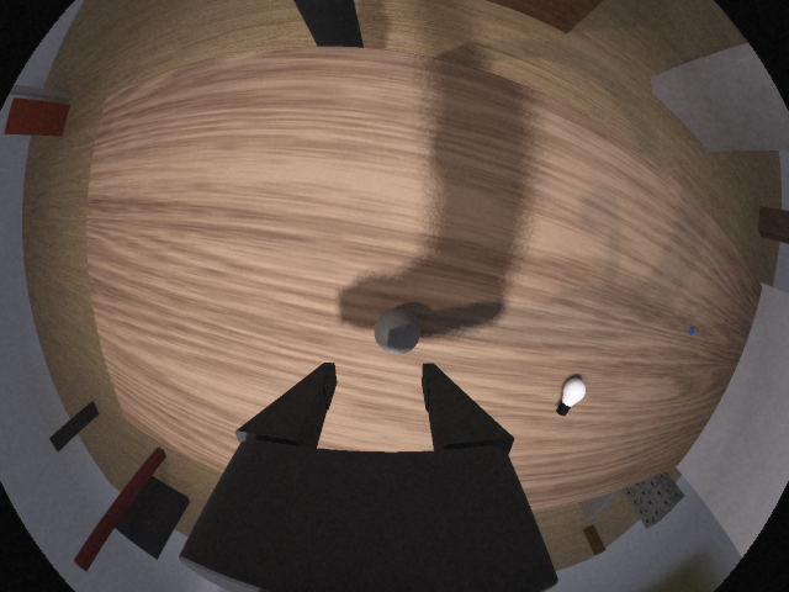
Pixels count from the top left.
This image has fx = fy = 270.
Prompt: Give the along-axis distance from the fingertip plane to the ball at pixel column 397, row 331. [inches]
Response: 2.2

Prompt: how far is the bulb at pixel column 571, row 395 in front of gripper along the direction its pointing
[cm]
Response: 6.9

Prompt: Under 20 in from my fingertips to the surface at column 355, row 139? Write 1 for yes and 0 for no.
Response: 1

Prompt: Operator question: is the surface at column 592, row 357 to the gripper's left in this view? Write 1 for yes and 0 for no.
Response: 0

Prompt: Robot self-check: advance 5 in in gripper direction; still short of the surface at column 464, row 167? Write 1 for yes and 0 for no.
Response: 0

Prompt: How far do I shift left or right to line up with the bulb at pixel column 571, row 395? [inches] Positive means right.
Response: +8.9

